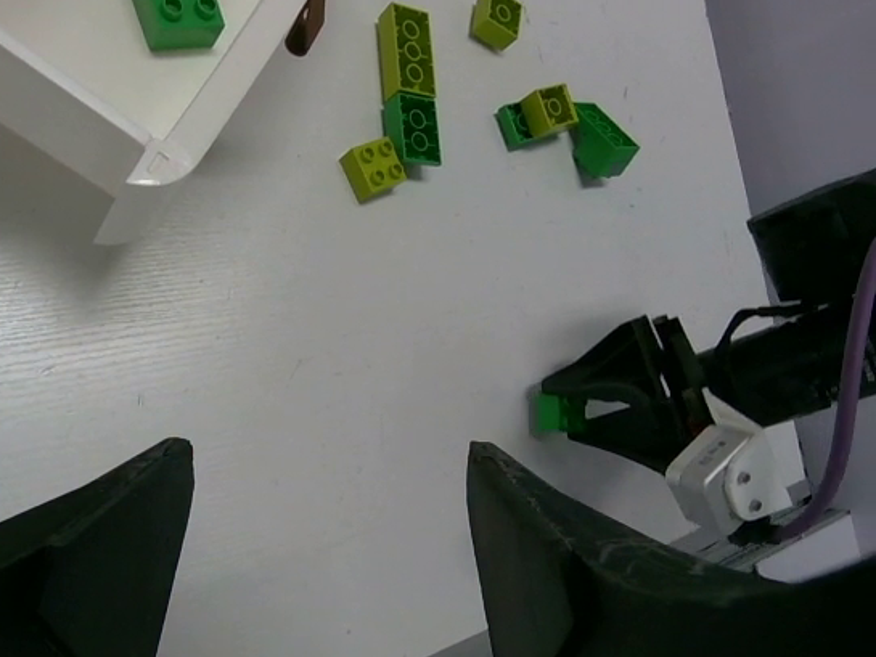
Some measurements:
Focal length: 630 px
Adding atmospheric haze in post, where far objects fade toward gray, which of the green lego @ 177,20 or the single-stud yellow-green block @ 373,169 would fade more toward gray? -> the single-stud yellow-green block
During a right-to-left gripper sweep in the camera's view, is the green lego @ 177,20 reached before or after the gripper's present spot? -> after
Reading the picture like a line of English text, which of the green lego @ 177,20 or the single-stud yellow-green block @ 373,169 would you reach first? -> the green lego
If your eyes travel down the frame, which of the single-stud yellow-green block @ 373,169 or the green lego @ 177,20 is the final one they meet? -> the single-stud yellow-green block
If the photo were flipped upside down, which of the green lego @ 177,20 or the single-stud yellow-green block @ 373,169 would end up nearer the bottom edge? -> the green lego
